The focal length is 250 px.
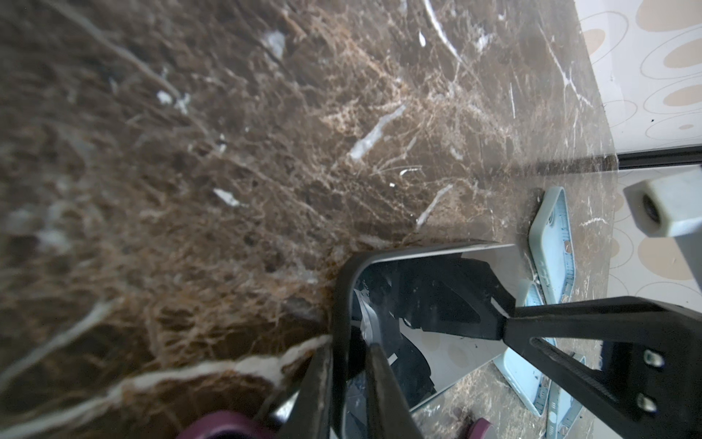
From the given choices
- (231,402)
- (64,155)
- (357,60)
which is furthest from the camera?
(357,60)

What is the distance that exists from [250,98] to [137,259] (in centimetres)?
5.3

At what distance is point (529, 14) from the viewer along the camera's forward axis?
21.1 cm

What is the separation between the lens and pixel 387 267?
10.8 cm

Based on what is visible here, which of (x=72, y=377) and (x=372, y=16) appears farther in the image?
(x=372, y=16)

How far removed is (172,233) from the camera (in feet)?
0.220

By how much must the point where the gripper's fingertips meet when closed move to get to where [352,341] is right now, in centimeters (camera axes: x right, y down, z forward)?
(0.3, -0.6, 0.3)

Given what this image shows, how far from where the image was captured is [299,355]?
9.2 centimetres

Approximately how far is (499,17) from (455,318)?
0.653 ft

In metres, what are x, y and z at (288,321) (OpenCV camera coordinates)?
(-0.021, 0.035, 0.089)

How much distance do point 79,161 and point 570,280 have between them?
44.7 cm

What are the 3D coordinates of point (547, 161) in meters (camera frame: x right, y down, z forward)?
(0.210, -0.057, 0.259)

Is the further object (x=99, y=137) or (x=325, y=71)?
(x=325, y=71)

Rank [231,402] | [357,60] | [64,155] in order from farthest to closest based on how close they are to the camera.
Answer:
[357,60] → [231,402] → [64,155]

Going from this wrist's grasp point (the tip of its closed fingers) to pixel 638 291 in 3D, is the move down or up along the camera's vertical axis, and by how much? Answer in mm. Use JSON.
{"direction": "down", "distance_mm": 107}

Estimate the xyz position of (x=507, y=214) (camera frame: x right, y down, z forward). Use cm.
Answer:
(13.2, -0.3, 20.3)

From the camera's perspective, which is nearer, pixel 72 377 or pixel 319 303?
pixel 72 377

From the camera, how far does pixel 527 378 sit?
245 millimetres

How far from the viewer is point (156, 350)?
6.6 cm

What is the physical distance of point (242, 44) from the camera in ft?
0.247

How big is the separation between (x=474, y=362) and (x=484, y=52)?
7.53 inches

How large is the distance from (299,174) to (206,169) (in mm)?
29

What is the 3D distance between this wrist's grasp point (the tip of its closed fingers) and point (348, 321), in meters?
0.014

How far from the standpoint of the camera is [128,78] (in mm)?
60

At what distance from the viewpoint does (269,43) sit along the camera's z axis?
8.0 centimetres

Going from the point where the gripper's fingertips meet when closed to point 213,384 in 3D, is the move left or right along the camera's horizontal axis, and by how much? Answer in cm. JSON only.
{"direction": "left", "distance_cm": 4.0}

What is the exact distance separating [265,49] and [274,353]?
0.095 metres
